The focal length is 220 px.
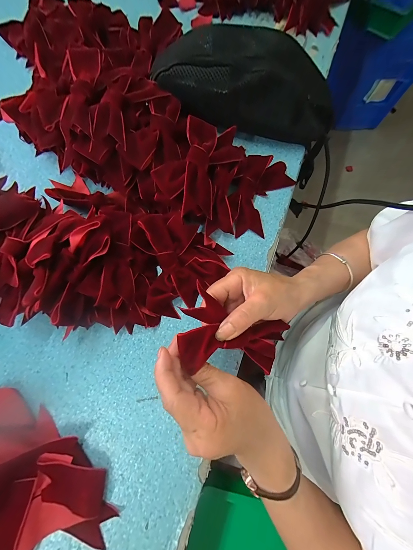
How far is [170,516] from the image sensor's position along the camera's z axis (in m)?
0.240

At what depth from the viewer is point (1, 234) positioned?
0.262m

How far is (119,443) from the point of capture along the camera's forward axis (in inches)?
10.16

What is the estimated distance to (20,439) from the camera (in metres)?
0.251

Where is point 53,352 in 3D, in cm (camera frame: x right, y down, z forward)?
(-19.5, 9.8, 28.2)

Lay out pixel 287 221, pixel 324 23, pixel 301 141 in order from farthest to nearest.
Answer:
pixel 287 221, pixel 324 23, pixel 301 141

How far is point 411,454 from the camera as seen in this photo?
0.155 m

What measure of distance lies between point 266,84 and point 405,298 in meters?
0.306

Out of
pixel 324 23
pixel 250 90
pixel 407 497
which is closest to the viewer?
pixel 407 497

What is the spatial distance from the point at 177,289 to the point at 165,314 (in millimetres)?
37

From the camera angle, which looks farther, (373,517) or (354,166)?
(354,166)

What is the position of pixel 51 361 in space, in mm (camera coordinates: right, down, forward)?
(-194, 108, 279)

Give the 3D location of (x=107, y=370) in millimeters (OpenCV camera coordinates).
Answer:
(-123, 119, 277)

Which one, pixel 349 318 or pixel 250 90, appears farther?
pixel 250 90

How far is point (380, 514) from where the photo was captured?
0.511 ft

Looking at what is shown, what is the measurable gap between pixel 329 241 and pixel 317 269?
0.867m

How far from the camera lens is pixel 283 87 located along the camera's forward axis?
0.987 ft

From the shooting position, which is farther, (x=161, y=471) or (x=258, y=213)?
(x=258, y=213)

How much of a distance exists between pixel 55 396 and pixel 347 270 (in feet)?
1.302

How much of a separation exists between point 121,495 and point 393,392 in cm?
29.2

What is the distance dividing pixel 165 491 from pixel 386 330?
0.928 ft

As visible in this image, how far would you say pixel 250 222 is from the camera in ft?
1.032

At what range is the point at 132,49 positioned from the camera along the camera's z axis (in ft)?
1.227
